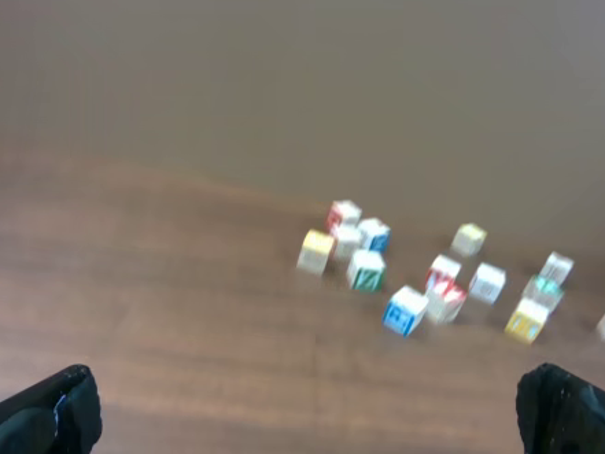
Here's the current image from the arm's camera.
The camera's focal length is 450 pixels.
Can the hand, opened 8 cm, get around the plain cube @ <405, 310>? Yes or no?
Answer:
Yes.
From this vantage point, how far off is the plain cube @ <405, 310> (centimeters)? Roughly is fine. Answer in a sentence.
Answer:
In this image, the depth of the plain cube @ <405, 310> is roughly 43 cm.
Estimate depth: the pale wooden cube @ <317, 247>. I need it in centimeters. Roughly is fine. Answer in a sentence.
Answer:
The camera sees the pale wooden cube @ <317, 247> at a depth of 48 cm.
